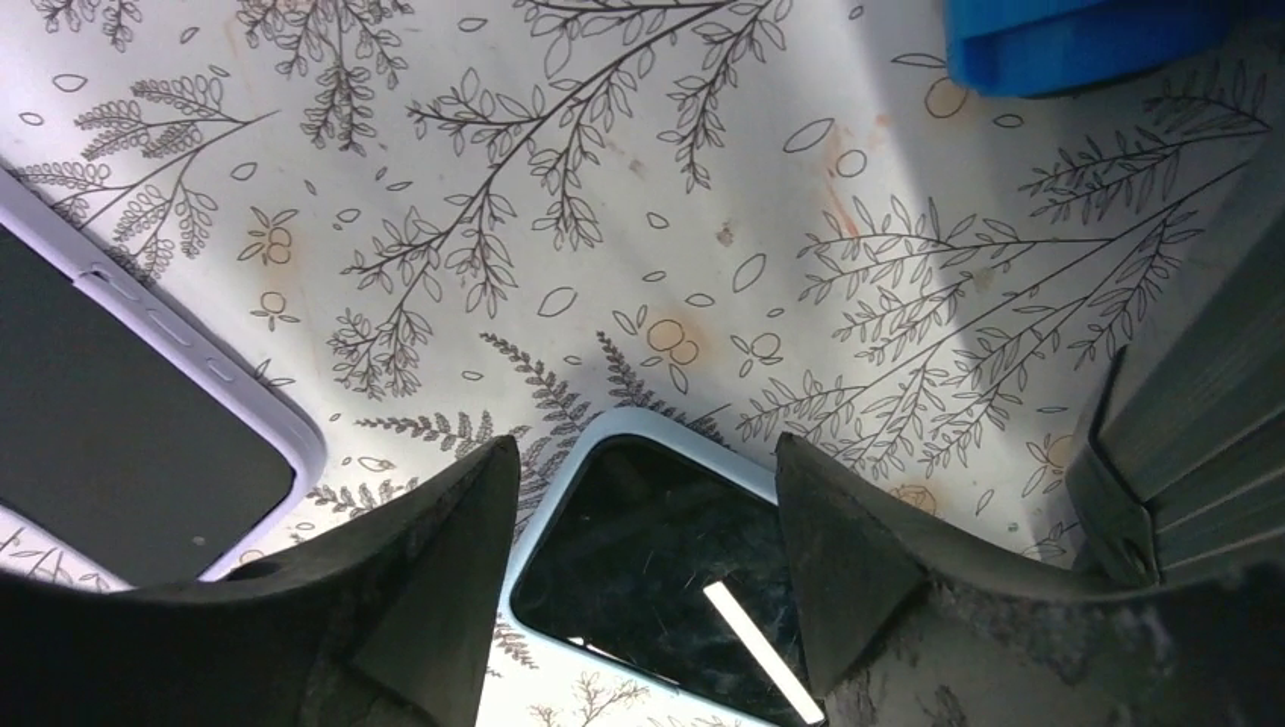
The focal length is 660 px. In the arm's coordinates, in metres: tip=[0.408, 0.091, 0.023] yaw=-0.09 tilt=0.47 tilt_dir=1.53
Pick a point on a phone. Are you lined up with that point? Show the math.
Phone: at (649, 586)
Going straight down, the gripper lands at: (646, 437)
Gap right in the image: about 0.001 m
Gap up in the image: about -0.046 m
Image right, in the arm's axes = (cos(yaw), sin(yaw)) = (cos(-0.09), sin(-0.09)) = (0.996, -0.090)
Image up, in the arm's axes = (-sin(yaw), cos(yaw)) = (0.090, 0.996)
Move = gap right * image right + gap up * image up = 0.001 * (0.996, -0.090) + (-0.046) * (0.090, 0.996) = (-0.003, -0.046) m
Goal = tip + move = (0.408, 0.091) + (-0.003, -0.046) = (0.405, 0.045) m
Length of the move = sqrt((-0.003)^2 + (-0.046)^2) = 0.046 m
Lined up (within 0.02 m)? 0.046 >= 0.02, so no
